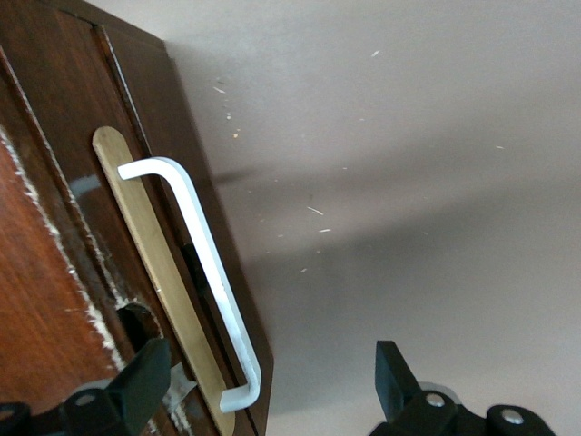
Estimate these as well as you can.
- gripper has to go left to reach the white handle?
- Yes.
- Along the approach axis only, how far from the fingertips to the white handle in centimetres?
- 5.8 centimeters.
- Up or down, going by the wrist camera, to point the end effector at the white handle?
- Down.
